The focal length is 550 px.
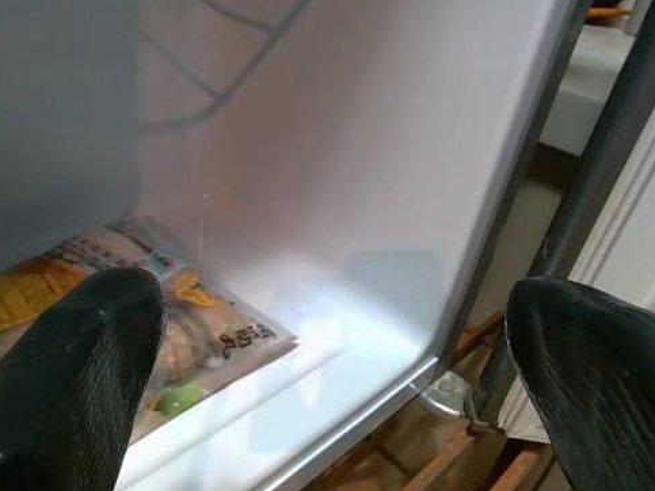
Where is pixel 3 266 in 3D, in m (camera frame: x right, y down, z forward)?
(-0.178, 0.012, 0.286)

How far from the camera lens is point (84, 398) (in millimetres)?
66

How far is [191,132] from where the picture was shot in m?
0.35

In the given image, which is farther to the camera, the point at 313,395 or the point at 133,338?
the point at 313,395

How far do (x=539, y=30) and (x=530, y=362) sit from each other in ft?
0.56

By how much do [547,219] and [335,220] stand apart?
0.12 m

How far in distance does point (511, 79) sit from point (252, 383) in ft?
0.58

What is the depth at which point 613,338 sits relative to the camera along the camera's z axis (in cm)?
7.5

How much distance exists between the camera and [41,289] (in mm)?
251

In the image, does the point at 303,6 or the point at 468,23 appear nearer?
the point at 468,23

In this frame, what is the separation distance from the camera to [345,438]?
9.94 inches

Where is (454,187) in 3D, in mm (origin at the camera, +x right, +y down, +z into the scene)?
(61, -28, 269)

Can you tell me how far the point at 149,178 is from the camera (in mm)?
341

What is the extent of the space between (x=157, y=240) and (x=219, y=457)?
0.472 feet

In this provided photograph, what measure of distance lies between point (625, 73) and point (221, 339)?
7.93 inches

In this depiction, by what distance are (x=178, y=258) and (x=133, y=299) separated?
220mm

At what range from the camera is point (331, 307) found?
1.002 ft

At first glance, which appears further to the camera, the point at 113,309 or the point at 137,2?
the point at 137,2

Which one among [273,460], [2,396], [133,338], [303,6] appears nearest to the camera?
[2,396]

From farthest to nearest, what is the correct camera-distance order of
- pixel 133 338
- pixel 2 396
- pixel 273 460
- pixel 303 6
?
pixel 303 6 > pixel 273 460 > pixel 133 338 > pixel 2 396

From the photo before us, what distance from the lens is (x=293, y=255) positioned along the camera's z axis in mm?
334

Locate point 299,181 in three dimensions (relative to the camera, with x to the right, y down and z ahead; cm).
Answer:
(-1.8, -3.9, 33.5)

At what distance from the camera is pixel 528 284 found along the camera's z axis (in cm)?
9.9
